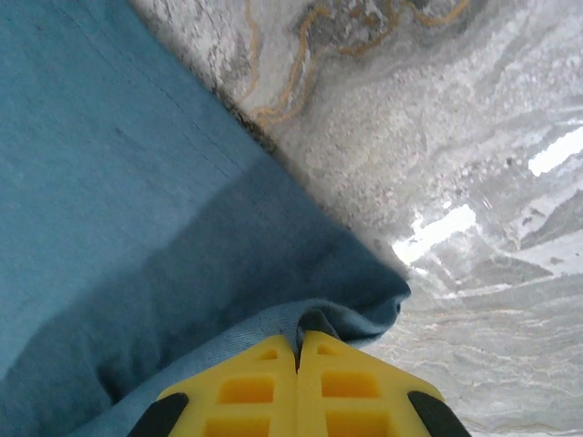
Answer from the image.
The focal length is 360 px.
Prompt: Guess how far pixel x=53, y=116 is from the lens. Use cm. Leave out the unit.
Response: 12.6

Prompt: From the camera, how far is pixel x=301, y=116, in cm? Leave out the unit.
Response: 11.5

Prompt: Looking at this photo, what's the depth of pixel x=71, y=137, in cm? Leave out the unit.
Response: 12.9

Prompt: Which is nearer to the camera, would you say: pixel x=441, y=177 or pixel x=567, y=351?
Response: pixel x=441, y=177

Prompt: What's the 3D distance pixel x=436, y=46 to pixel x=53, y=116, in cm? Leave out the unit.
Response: 12.9

